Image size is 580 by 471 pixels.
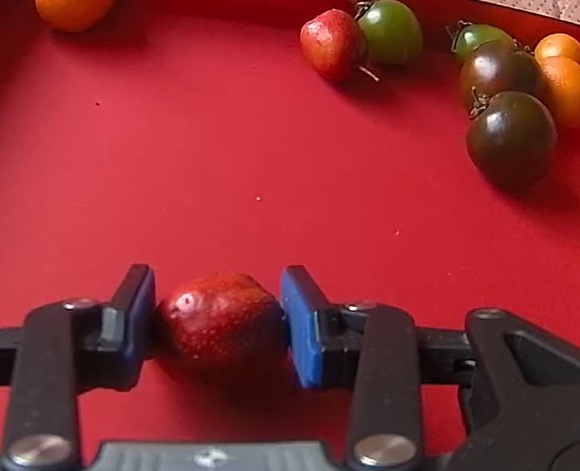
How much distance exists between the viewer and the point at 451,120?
25.6 cm

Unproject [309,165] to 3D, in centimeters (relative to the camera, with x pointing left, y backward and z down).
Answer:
(-0.8, -22.5, -2.7)

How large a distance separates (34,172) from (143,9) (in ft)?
0.381

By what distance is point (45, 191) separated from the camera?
19.4 cm

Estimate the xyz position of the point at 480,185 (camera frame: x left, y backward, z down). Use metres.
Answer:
(-0.078, -0.232, -0.018)

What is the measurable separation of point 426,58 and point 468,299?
0.138 m

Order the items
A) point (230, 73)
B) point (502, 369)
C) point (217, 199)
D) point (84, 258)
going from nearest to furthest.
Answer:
point (502, 369)
point (84, 258)
point (217, 199)
point (230, 73)

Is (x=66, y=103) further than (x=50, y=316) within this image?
Yes

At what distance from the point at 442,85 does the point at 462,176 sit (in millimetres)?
60

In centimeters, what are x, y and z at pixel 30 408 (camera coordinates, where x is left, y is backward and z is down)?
(3.3, -7.0, 2.4)

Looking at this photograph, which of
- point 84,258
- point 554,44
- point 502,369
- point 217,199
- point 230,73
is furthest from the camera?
point 554,44

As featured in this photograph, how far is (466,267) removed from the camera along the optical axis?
20.5 cm

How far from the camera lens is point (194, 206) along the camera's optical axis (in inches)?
7.97

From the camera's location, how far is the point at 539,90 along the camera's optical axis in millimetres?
244

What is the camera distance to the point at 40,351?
8.8cm

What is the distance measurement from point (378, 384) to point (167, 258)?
0.384 feet

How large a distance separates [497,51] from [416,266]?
0.357ft

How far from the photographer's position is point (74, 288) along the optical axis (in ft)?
0.568

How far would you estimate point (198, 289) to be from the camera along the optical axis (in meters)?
0.140

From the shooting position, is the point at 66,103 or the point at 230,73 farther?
the point at 230,73

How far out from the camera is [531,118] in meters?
0.214

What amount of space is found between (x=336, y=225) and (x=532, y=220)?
0.273 ft

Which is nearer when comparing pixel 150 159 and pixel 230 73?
pixel 150 159
